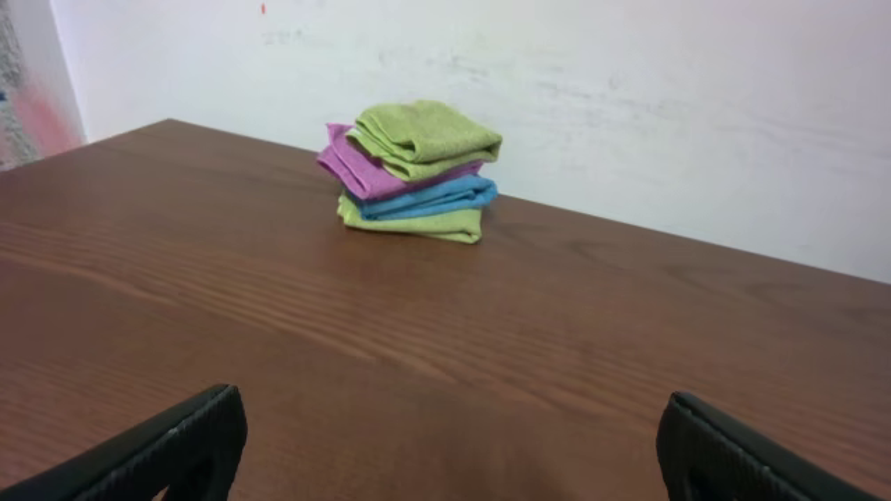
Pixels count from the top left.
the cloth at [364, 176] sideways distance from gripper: 8.5 centimetres left
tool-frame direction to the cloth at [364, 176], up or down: down
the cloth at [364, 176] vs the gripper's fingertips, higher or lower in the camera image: higher
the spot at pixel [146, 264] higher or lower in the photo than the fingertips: higher
